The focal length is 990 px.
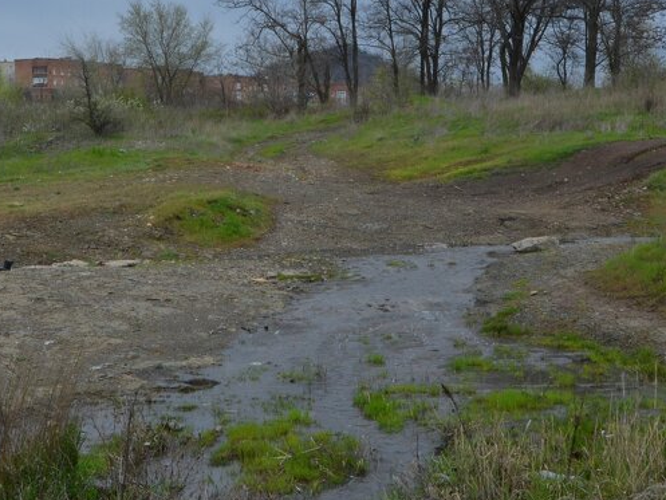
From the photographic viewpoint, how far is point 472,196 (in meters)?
22.9

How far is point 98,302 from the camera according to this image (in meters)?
12.6

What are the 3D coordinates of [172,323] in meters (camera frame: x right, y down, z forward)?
(-1.82, 0.85, 11.89)

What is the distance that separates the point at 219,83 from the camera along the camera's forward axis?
72633mm

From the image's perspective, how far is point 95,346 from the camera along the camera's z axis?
35.3ft

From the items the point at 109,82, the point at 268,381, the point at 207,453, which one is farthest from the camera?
the point at 109,82

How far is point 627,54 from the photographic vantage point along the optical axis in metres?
44.3

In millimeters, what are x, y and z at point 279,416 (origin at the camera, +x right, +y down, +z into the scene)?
(-418, 1348, 8249)

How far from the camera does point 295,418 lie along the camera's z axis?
811cm

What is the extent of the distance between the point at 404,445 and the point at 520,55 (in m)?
36.9

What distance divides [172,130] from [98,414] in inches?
1255

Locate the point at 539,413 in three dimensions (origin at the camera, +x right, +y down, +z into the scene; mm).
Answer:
(1633, 1300, 7744)

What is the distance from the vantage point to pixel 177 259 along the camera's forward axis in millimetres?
16377

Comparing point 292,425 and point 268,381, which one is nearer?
point 292,425

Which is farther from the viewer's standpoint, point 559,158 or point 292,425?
point 559,158

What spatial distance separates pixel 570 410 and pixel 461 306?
5.46 meters

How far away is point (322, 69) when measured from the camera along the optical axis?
58.3 m

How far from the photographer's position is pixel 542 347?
34.4ft

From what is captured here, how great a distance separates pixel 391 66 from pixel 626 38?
16.5 metres

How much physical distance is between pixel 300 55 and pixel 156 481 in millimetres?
50206

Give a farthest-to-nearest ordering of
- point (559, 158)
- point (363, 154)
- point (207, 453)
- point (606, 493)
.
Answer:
1. point (363, 154)
2. point (559, 158)
3. point (207, 453)
4. point (606, 493)

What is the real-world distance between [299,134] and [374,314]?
101 ft

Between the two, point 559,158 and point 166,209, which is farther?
point 559,158
